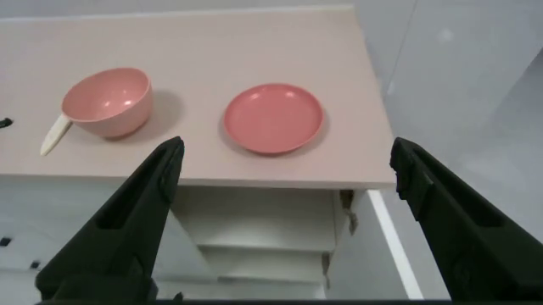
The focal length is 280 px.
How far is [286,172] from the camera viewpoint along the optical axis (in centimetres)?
41.1

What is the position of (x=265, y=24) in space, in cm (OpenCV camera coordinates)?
(-0.9, -34.2, 73.0)

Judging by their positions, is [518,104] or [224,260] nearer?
[224,260]

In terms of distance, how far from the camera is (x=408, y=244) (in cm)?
106.4

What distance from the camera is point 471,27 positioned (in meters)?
0.793

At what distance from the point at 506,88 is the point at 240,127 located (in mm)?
1010

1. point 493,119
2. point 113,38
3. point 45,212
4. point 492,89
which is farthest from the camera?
point 493,119

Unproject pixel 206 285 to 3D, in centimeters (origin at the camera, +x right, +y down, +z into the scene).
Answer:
(-23.2, 49.3, 101.8)

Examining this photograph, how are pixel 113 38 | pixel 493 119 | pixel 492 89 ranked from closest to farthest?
pixel 113 38, pixel 492 89, pixel 493 119

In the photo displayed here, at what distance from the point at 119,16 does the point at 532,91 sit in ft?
6.833

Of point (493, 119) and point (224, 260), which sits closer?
point (224, 260)

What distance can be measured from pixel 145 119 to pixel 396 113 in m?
0.938

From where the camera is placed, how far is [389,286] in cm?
36.6

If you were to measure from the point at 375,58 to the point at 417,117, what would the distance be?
356 mm

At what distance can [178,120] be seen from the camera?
0.502 metres

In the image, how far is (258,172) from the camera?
414 mm

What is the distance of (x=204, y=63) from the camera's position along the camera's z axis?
0.625m

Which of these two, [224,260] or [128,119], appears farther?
[224,260]

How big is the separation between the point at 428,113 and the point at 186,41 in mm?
921

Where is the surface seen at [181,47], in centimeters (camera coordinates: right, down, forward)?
(-21.9, -26.3, 68.4)

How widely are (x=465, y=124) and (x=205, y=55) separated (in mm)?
1057

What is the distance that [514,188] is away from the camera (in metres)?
1.210

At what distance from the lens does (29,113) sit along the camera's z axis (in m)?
0.554
